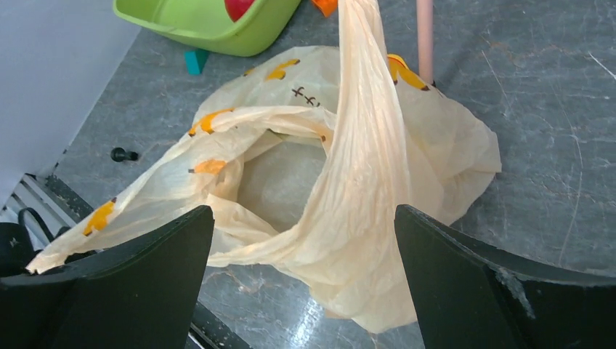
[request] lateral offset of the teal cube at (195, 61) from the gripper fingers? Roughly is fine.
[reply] left: 7 inches
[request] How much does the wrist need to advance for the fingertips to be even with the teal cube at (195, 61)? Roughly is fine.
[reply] 15 inches
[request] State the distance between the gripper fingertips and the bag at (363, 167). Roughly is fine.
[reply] 2 inches
